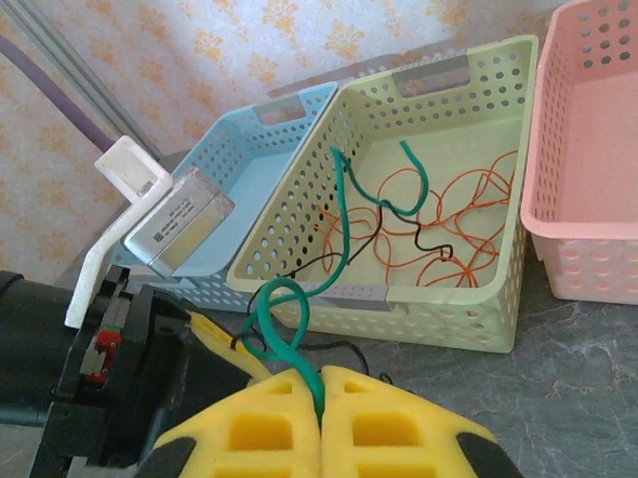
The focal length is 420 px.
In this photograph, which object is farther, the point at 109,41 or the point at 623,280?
the point at 109,41

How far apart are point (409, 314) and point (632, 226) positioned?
0.129 metres

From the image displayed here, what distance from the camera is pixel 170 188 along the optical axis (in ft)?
0.547

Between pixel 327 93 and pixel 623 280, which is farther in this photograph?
pixel 327 93

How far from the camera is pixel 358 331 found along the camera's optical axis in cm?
32.9

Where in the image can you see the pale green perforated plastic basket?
[437, 302]

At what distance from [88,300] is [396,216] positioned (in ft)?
0.988

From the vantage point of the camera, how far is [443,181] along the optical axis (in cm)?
41.6

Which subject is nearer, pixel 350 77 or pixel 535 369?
pixel 535 369

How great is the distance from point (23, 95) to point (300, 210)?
59.1cm

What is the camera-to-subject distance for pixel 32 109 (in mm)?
706

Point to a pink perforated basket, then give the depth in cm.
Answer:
(598, 253), 22.6 cm

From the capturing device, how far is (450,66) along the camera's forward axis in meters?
0.420

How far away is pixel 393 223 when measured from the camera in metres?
0.409

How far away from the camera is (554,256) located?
0.246 m

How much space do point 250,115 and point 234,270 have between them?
32.1cm

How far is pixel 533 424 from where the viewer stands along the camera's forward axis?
245 mm

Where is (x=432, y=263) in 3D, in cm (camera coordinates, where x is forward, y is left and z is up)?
(35.3, -9.4, -2.0)

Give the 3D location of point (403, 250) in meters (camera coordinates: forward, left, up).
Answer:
(0.378, -0.076, -0.010)

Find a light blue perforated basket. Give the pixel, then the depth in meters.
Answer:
(241, 157), 0.634 meters
